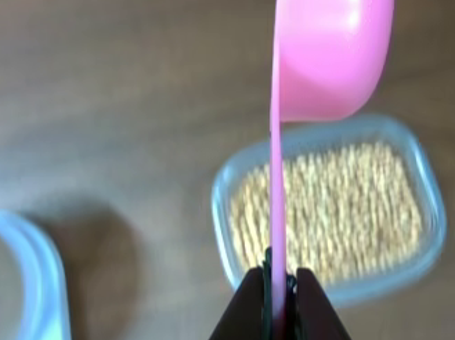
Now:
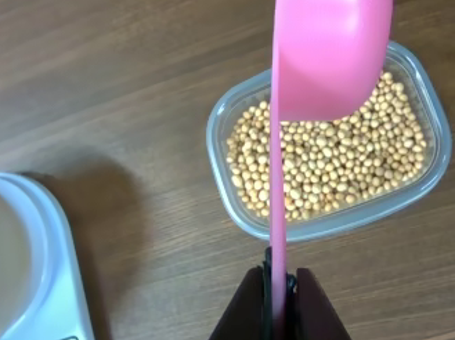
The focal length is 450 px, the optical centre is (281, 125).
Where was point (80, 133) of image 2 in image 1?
[86, 180]
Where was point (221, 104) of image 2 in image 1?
[228, 165]
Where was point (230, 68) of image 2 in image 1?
[237, 129]
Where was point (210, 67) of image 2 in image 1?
[218, 126]
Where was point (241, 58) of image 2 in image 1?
[248, 120]
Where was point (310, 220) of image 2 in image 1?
hidden
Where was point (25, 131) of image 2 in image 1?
[31, 174]
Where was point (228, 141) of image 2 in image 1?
[232, 200]
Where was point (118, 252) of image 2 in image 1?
[110, 303]
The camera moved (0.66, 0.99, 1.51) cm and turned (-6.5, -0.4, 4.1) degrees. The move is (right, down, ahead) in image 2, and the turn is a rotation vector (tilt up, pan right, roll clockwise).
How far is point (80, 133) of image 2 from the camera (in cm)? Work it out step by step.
Same point in image 1: (86, 180)
Lens distortion: small
Without the rotation = (86, 180) rotated by (6.5, 0.4, -4.1) degrees = (94, 142)
Parallax in x = 94 - 80 = 14 px
Pixels from centre = 94 - 281 = -187 px
Depth = (focal length * move right - pixels from centre * move ahead) / parallax = (450 * 0.66 - (-187) * 1.51) / 14 = (297 - (-282.37)) / 14 = 579.37 / 14 = 41.4 cm
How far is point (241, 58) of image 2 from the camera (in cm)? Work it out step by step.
Same point in image 1: (248, 120)
Lens distortion: small
Without the rotation = (248, 120) rotated by (6.5, 0.4, -4.1) degrees = (249, 71)
Parallax in y = 71 - 58 = 13 px
Pixels from centre = 71 - 125 = -54 px
Depth = (focal length * move down - pixels from centre * move ahead) / parallax = (450 * 0.99 - (-54) * 1.51) / 13 = (445.5 - (-81.54)) / 13 = 527.04 / 13 = 40.5 cm
